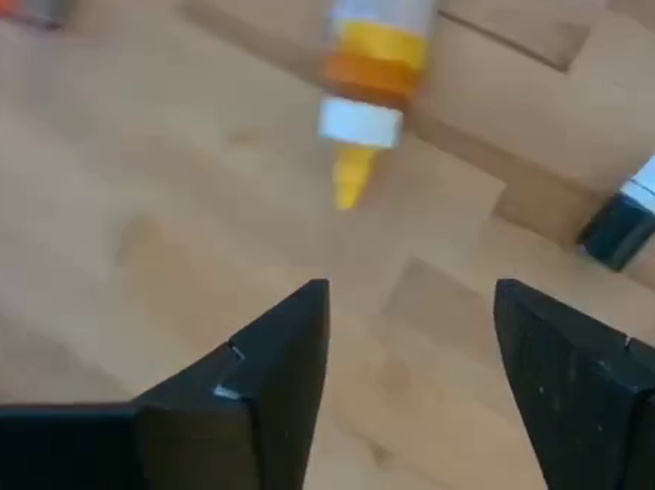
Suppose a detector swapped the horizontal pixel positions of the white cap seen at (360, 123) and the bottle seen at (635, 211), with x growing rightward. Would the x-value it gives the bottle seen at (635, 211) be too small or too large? Too small.
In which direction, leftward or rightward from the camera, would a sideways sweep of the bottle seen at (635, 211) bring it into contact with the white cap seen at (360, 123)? Leftward.
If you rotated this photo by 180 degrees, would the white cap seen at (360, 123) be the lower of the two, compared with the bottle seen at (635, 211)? Yes.
